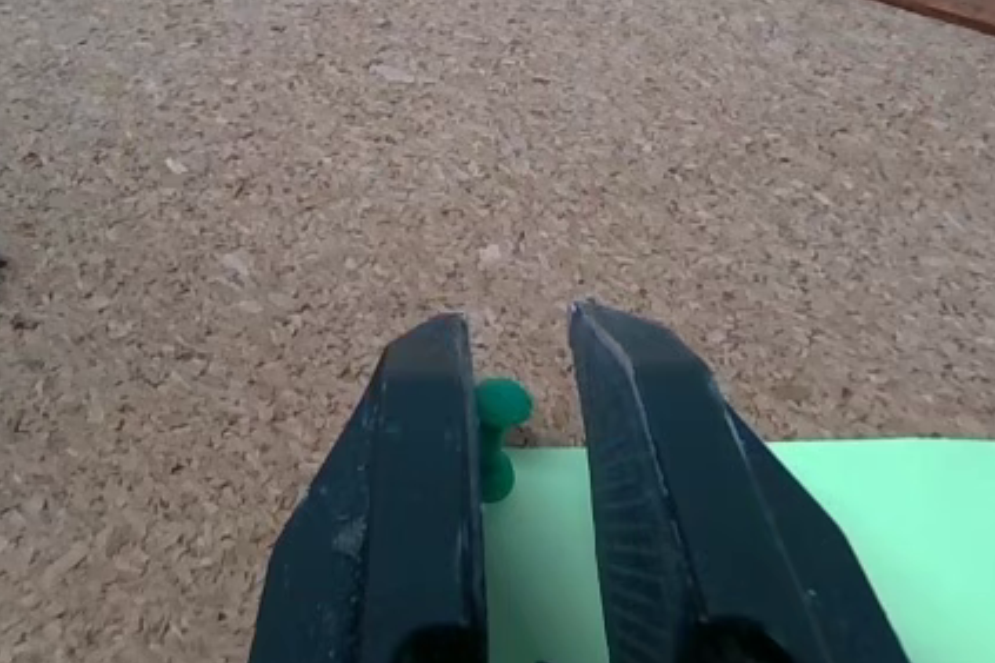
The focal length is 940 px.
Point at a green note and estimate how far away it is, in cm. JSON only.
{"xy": [975, 586], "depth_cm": 9.6}
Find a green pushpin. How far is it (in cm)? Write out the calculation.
Position in the image: (499, 429)
Edges: (504, 377), (504, 499)
Span in the image = 499 - 377 = 122 px
Physical span ≈ 1.5 cm
Distance = focal length * physical span / span in the image = 940 * 1.5 / 122 = 11.6 cm
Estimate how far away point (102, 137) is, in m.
0.153
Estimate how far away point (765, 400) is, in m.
0.113
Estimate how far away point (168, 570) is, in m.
0.100
